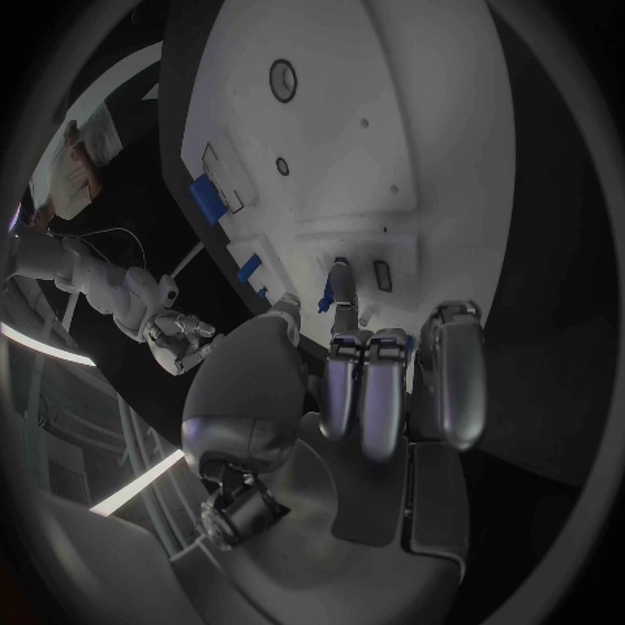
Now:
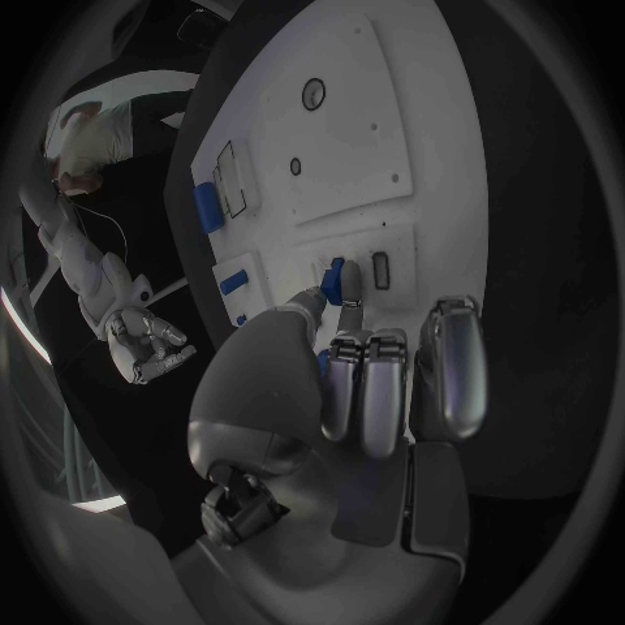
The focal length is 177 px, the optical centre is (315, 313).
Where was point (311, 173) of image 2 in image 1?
[300, 175]
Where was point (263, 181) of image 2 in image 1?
[255, 174]
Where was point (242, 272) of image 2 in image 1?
[255, 256]
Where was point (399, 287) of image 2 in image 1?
[402, 288]
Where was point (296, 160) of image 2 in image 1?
[281, 160]
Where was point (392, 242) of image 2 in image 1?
[393, 253]
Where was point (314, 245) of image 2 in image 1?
[316, 243]
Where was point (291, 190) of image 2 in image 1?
[283, 190]
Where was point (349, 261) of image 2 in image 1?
[349, 262]
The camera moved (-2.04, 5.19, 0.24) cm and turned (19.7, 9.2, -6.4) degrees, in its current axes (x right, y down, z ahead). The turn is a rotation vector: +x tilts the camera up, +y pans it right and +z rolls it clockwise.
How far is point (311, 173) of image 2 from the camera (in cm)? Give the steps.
Same point in image 1: (300, 175)
Lens distortion: too large to triangulate
Estimated depth ≈ 12.7 cm
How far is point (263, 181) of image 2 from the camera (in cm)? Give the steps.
Same point in image 1: (255, 174)
Lens distortion: too large to triangulate
Estimated depth ≈ 16.8 cm
